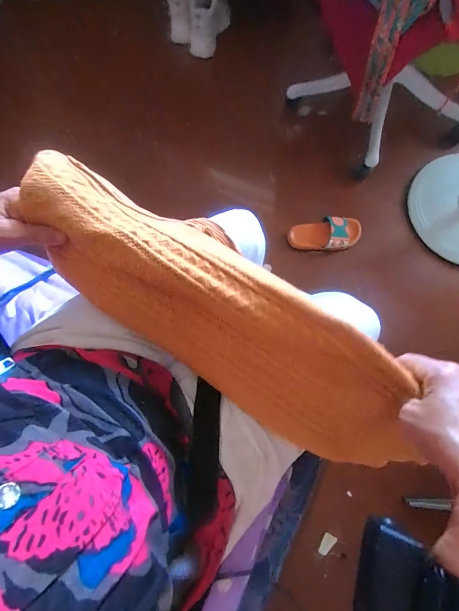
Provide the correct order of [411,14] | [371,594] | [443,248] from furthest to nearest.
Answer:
[443,248] → [411,14] → [371,594]

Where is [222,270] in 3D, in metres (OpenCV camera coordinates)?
(-0.007, -0.034, 0.323)

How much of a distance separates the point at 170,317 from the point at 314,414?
0.194 meters

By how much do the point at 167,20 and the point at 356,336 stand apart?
1.357 m

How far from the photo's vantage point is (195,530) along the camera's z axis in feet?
1.107

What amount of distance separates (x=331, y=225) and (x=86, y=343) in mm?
818

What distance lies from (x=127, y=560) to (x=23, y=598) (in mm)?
60

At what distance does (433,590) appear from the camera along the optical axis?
0.687 feet

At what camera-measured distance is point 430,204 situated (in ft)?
3.412

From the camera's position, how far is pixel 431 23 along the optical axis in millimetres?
646

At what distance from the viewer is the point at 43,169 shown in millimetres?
327

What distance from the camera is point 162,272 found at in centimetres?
31.9

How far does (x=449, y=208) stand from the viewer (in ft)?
3.328

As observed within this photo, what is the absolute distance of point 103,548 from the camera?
191 mm

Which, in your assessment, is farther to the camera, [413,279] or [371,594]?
[413,279]

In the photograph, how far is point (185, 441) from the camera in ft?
1.175

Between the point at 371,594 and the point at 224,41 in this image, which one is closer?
the point at 371,594

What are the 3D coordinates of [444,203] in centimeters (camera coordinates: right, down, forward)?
(67.1, -32.0, 102.4)

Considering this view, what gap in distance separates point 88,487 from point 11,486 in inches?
2.06

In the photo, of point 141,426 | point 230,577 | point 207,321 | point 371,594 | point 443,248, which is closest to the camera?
point 371,594

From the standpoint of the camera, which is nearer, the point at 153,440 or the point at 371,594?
the point at 371,594

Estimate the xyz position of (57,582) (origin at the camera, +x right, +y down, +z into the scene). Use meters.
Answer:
(-0.085, 0.138, 0.163)

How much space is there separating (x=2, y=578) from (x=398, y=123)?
136.1 centimetres
